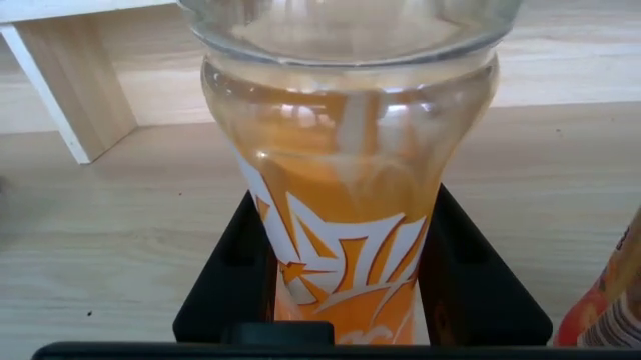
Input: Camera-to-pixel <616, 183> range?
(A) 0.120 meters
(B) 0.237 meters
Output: B
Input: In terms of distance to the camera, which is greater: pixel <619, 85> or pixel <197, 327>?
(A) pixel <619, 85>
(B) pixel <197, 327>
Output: A
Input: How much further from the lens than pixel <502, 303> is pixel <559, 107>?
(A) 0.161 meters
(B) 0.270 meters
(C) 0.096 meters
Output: B
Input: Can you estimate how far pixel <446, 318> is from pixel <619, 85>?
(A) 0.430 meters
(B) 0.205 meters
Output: A
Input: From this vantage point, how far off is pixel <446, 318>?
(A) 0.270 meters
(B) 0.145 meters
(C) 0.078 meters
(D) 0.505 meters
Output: C
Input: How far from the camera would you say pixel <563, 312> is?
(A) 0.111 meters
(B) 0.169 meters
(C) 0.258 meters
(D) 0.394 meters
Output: B
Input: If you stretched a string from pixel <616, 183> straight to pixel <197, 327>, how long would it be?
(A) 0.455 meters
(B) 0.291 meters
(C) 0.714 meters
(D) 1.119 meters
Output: B
